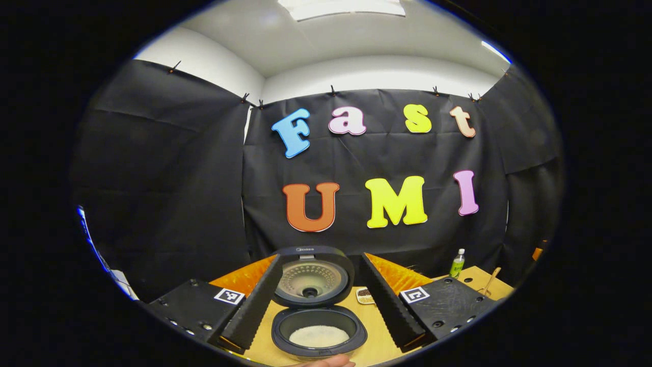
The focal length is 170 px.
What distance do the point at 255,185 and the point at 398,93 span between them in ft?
3.897

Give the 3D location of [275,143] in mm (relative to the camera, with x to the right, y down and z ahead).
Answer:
(-322, -307, 998)

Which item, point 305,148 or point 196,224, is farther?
point 305,148

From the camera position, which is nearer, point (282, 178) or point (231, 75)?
point (282, 178)

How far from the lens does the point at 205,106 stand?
66.1 cm

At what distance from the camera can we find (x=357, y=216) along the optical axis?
2.741ft

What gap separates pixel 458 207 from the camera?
703 mm

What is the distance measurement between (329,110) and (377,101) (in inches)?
13.16

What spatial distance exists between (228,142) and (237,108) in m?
0.315

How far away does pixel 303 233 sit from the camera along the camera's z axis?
2.804 feet

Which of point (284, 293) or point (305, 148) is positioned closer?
point (284, 293)

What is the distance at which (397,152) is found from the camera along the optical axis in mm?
849

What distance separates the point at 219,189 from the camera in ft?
2.530

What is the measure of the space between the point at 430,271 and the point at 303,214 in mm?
860

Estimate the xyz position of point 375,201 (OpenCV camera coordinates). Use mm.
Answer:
(271, 99, 834)

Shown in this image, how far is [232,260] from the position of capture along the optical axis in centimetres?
73.4

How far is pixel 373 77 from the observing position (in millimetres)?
1209
